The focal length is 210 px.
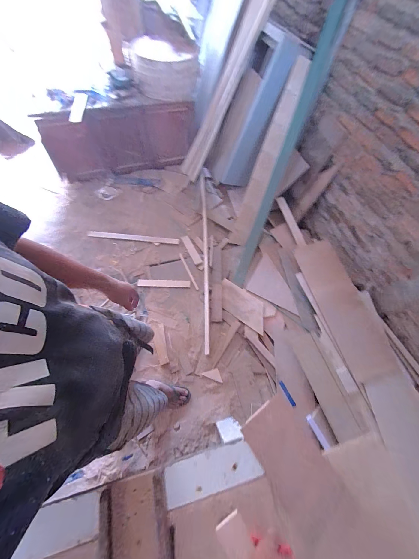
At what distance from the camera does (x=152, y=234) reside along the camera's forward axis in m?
1.691

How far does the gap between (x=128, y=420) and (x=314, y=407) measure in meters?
1.022

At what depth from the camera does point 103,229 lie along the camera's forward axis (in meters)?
1.701

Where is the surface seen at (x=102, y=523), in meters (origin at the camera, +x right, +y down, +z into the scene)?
(-0.209, 0.476, 0.421)

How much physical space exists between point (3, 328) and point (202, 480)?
1.666 ft

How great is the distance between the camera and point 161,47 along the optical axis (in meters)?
1.209

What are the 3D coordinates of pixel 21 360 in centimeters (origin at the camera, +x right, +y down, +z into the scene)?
(-18.0, 7.7, 20.2)

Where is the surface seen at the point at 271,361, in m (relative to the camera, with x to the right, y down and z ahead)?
(0.381, 0.493, 1.269)

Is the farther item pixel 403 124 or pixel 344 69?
pixel 344 69

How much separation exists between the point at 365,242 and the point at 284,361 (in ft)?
2.879

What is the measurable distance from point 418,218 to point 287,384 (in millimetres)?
1075

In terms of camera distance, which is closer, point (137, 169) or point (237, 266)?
point (237, 266)

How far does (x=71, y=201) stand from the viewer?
5.805 feet

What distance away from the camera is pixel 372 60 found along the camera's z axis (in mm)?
943

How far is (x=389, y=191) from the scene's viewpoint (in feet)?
3.449

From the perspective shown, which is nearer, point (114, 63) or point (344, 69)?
point (344, 69)

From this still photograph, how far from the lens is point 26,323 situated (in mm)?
213

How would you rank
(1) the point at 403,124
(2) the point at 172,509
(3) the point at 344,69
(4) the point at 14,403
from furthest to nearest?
(3) the point at 344,69
(1) the point at 403,124
(2) the point at 172,509
(4) the point at 14,403

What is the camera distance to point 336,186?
132.9 cm

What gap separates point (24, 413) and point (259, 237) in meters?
1.593

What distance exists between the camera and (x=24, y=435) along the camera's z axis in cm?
17.7

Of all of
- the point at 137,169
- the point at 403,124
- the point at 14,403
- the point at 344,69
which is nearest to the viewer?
the point at 14,403

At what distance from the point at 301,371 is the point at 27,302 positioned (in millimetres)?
1321
